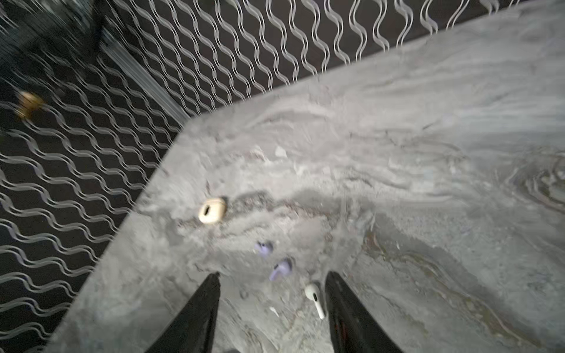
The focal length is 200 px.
Input: What's the vertical misalignment between the gripper heading and the white earbud at x=314, y=298, seen in the wrist cam, in inches?
Output: Down: 5.2 inches
Input: After a 1 inch push forward along its pointing axis, is the end effector still shy of the white earbud at x=314, y=298?
Output: Yes
Input: Does the pale lavender earbud at x=281, y=268 lie on the left-hand or right-hand side of the gripper?
Output: Right
Input: Tool tip moves 8.7 inches along its heading. Still short of the pale lavender earbud at x=281, y=268 afterwards?
Output: No
